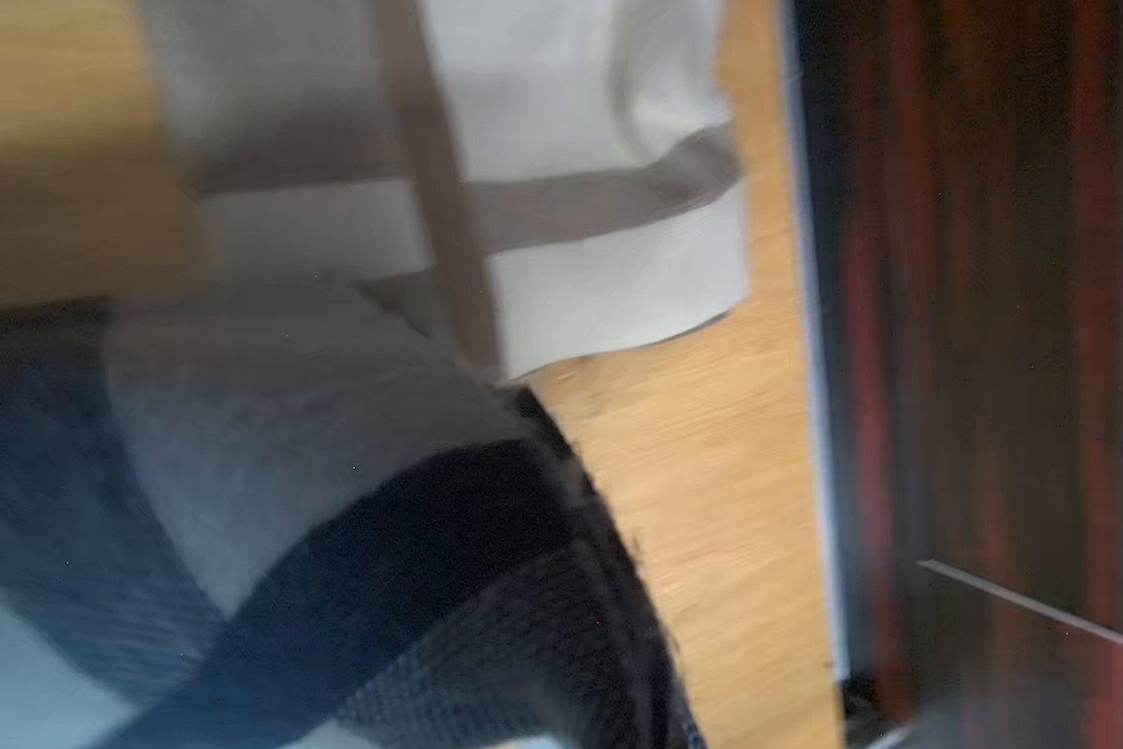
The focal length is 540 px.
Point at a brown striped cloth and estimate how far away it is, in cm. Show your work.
Location: (451, 131)
Edge pixels: (193, 168), (739, 168)
Span in the image = 739 - 193 = 546 px
Actual span ≈ 23.9 cm
Depth = focal length × actual span / span in the image = 540 × 23.9 / 546 = 23.6 cm
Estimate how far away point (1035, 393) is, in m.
0.26
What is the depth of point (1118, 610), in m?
0.25
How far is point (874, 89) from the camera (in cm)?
30.9
